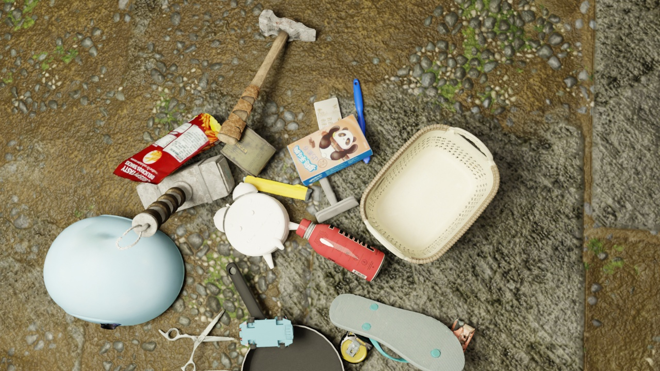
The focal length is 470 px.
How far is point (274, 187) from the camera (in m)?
0.98
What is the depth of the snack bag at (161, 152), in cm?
94.2
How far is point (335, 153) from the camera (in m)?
0.93
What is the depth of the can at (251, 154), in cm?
96.1
